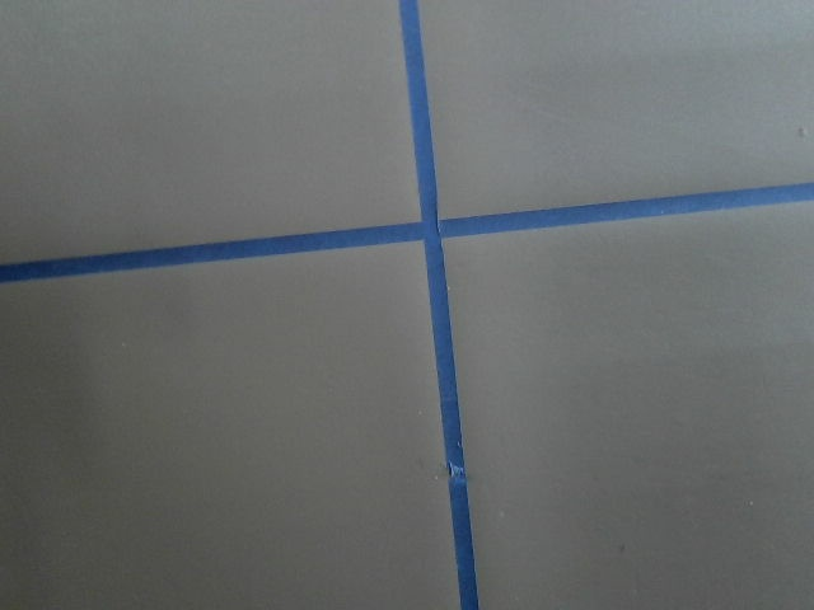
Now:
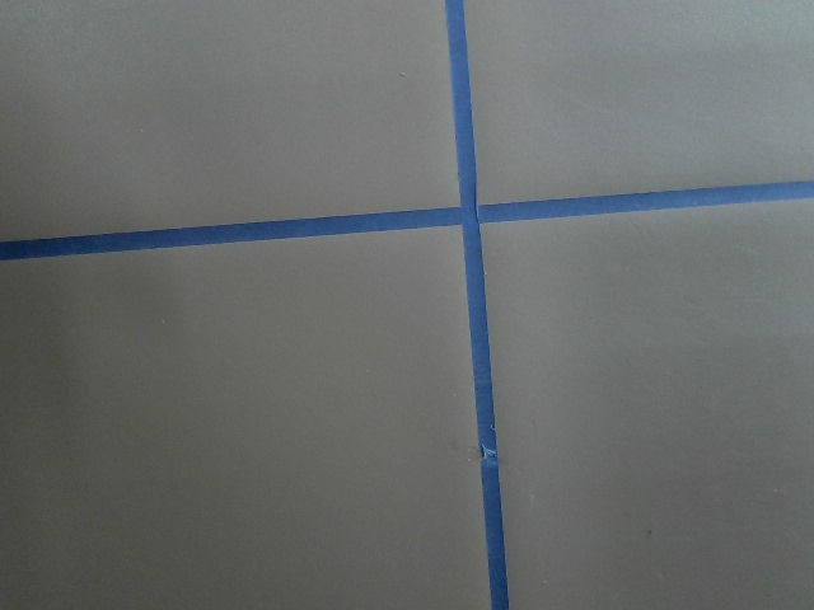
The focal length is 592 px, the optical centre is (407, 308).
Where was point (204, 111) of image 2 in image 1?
[160, 132]
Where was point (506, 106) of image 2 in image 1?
[466, 118]
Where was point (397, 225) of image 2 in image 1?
[358, 242]
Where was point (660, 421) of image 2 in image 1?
[631, 435]
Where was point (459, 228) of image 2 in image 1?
[421, 243]
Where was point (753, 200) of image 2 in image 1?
[723, 207]
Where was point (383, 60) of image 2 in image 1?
[339, 75]
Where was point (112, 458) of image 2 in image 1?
[80, 481]
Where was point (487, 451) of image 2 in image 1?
[455, 468]
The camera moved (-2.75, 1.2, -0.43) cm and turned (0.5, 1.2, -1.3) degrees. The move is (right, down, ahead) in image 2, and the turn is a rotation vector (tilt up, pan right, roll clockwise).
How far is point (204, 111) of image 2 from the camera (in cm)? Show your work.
Same point in image 1: (160, 132)
Lens distortion: small
With the camera's turn undone = (160, 132) rotated by (-0.5, -1.2, 1.3) degrees = (150, 130)
Disparity in x = 150 - 204 = -54 px
Pixels from centre = 150 - 407 = -257 px
Depth = (focal length * move right - pixels from centre * move ahead) / disparity = (592 * (-2.75) - (-257) * (-0.43)) / (-54) = (-1628 - 110.51) / (-54) = -1738.51 / (-54) = 32.2 cm
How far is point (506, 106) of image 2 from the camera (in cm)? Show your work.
Same point in image 1: (466, 118)
Lens distortion: small
With the camera's turn undone = (466, 118) rotated by (-0.5, -1.2, 1.3) degrees = (458, 125)
Disparity in x = 458 - 506 = -48 px
Pixels from centre = 458 - 407 = 51 px
Depth = (focal length * move right - pixels from centre * move ahead) / disparity = (592 * (-2.75) - 51 * (-0.43)) / (-48) = (-1628 - (-21.93)) / (-48) = -1606.07 / (-48) = 33.5 cm
